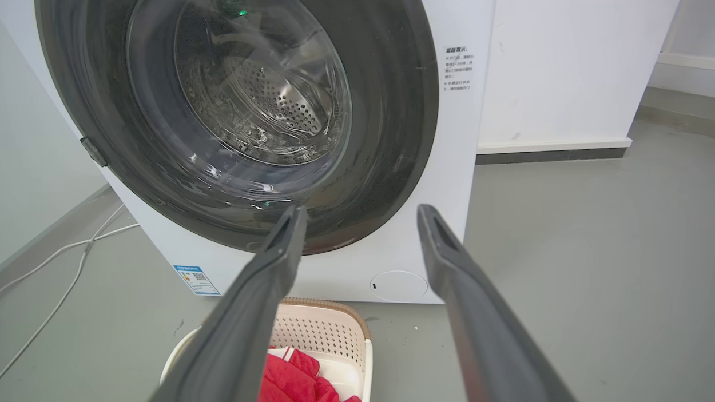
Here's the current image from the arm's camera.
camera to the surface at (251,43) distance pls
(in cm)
37.2 cm.

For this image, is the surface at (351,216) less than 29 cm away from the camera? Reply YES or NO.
NO.

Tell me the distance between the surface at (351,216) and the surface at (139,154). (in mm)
It's about 333 mm.

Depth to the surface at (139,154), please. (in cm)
Estimated at 42.0 cm.

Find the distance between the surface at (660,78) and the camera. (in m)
I'd estimate 1.043 m.

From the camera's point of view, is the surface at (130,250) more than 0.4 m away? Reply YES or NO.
YES.

